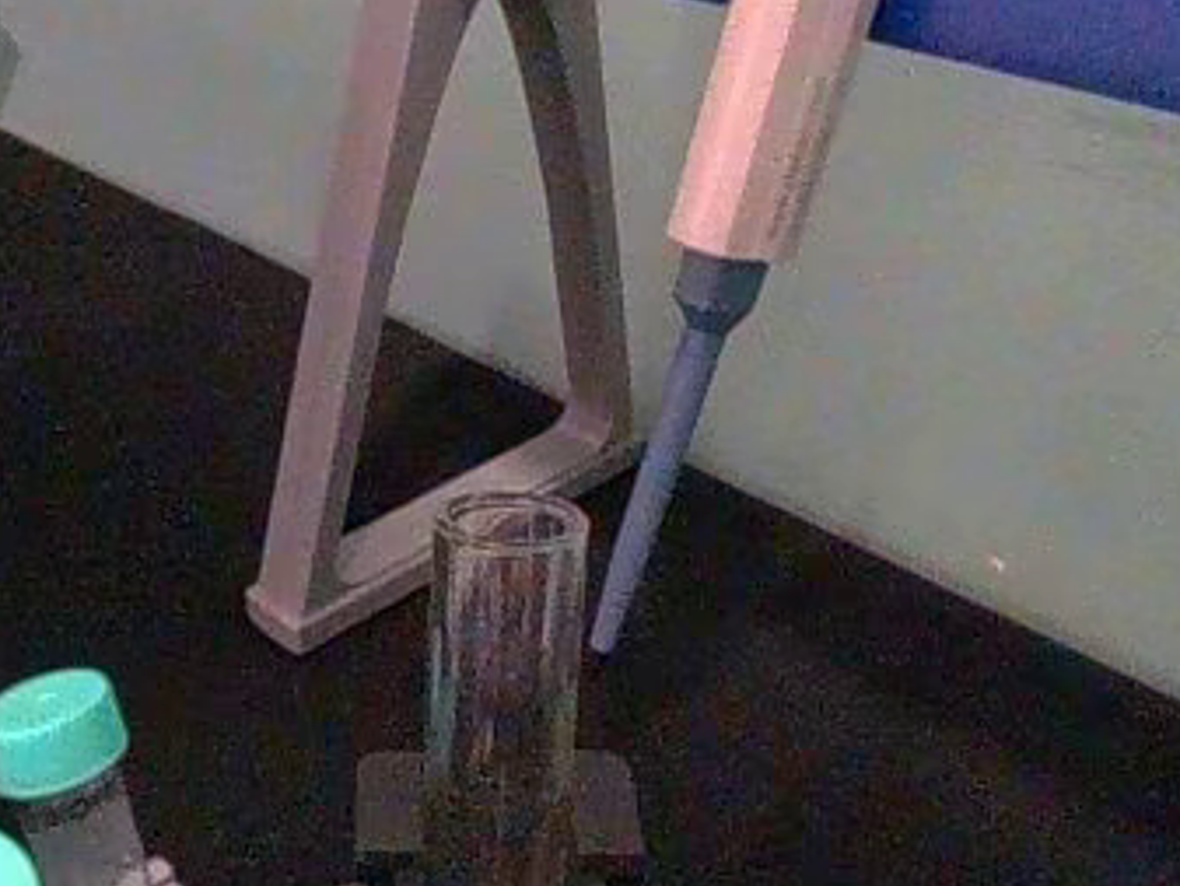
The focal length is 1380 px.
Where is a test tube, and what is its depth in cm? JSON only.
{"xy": [519, 856], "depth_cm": 14.1}
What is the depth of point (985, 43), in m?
0.26
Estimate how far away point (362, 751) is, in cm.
38.4
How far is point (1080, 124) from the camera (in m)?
0.38
